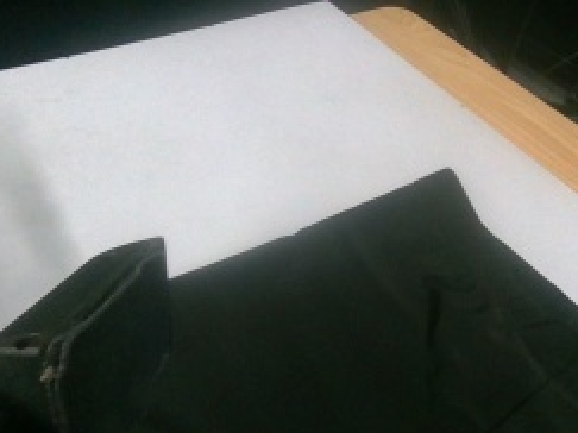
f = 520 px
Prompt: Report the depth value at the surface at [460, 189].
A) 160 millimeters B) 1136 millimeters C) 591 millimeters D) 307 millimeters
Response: D

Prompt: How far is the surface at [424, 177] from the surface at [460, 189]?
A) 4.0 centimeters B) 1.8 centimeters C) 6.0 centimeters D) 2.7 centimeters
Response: A

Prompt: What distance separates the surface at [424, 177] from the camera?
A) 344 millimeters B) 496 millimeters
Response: A

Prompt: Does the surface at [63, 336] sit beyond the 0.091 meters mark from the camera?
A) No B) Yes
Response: A

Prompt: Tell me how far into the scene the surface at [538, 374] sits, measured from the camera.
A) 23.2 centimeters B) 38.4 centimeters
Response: A

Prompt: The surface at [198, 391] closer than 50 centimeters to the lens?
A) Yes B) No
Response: A

